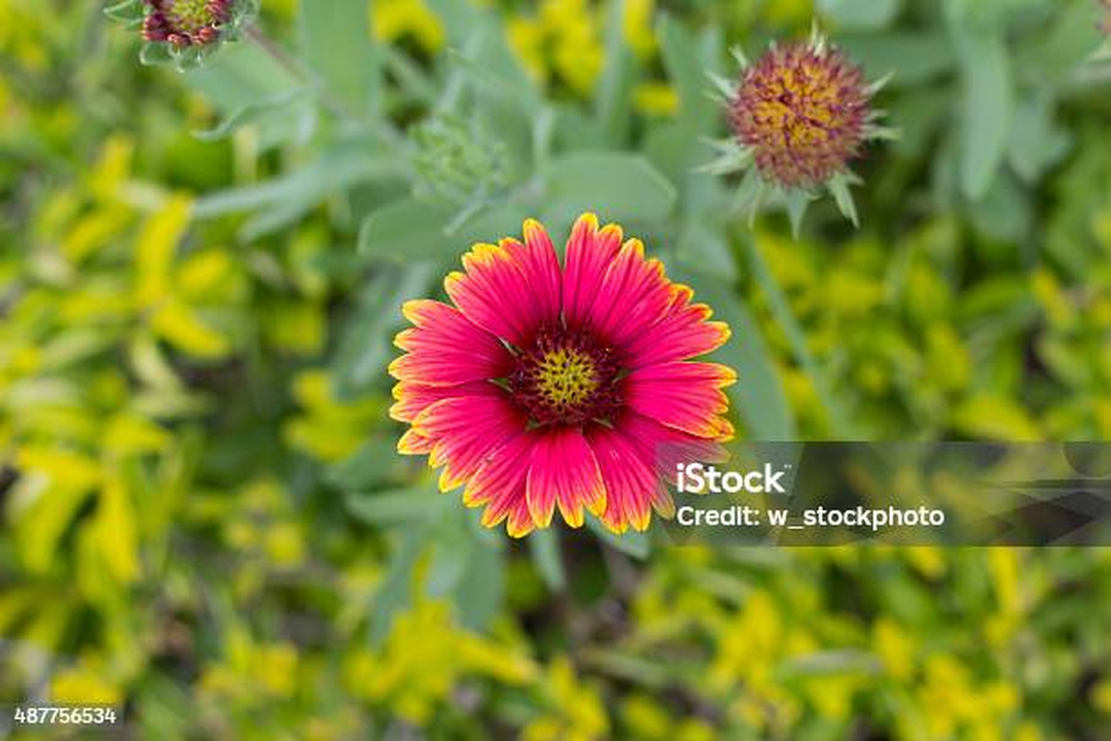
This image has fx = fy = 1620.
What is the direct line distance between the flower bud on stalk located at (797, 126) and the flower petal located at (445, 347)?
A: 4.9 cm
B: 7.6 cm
B
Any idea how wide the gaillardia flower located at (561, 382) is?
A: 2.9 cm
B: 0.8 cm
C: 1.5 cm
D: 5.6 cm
D
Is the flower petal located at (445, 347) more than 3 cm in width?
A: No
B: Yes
A
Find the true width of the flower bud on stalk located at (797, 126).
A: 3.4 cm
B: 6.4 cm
A
